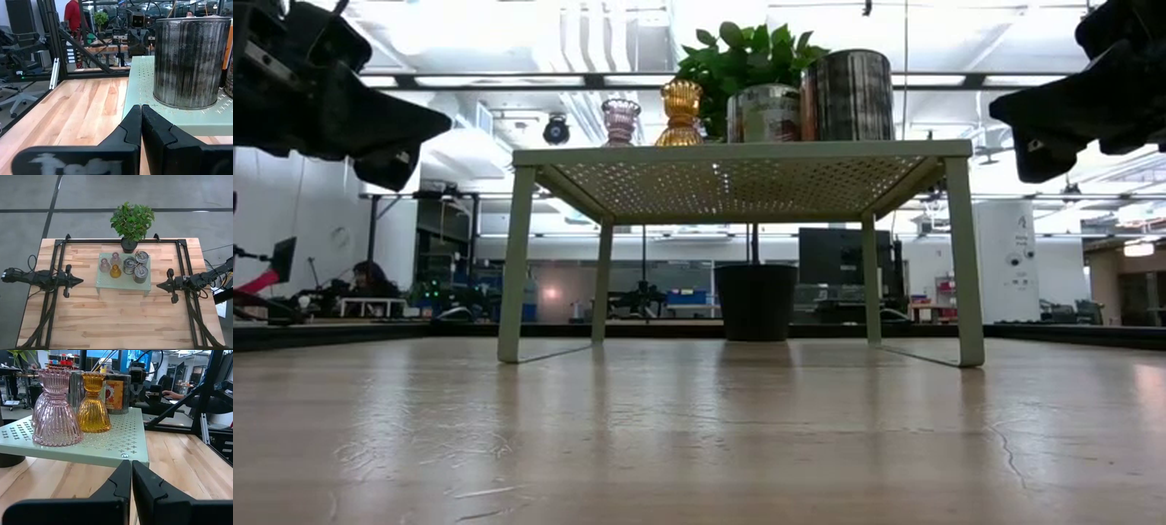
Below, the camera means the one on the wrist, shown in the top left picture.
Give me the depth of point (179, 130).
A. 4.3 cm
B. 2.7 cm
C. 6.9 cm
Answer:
C. 6.9 cm
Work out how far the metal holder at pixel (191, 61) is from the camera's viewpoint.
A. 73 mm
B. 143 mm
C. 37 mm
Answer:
B. 143 mm
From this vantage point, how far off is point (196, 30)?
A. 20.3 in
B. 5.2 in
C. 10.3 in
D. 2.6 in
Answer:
B. 5.2 in
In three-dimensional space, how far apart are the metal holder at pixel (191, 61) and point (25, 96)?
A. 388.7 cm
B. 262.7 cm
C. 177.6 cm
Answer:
B. 262.7 cm
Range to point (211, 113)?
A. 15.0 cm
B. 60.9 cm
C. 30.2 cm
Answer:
A. 15.0 cm
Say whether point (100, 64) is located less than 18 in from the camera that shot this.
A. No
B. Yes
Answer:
A. No
